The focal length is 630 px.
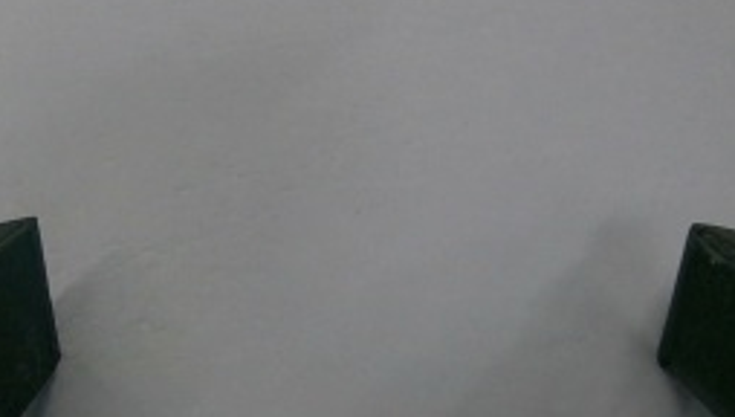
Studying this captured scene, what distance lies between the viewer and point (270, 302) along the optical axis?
0.329 feet

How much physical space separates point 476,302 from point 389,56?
0.172 feet

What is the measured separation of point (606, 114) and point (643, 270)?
3.2 cm

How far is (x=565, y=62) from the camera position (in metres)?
0.131

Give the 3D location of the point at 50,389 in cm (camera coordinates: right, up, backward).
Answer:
(-4.8, -2.7, -9.0)

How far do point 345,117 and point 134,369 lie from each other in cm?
5.9

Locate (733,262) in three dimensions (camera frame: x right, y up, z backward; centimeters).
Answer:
(4.3, -0.7, -7.8)

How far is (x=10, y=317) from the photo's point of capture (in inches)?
2.83

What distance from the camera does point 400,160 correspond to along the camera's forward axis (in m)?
0.116

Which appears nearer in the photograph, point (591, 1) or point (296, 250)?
point (296, 250)

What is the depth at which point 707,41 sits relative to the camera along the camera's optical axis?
0.137 metres

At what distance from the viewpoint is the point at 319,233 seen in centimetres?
10.7

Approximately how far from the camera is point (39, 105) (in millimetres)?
113

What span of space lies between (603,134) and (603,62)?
0.018 m

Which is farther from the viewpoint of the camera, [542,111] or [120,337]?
[542,111]

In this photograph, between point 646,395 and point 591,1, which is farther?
point 591,1

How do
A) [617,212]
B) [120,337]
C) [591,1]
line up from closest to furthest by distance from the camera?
[120,337] < [617,212] < [591,1]

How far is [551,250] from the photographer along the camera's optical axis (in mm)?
110

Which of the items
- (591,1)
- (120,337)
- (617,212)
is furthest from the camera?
(591,1)

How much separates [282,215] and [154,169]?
0.024 meters

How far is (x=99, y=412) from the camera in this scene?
0.292 ft

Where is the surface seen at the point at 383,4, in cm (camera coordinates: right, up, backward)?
(0.3, 4.2, -13.3)
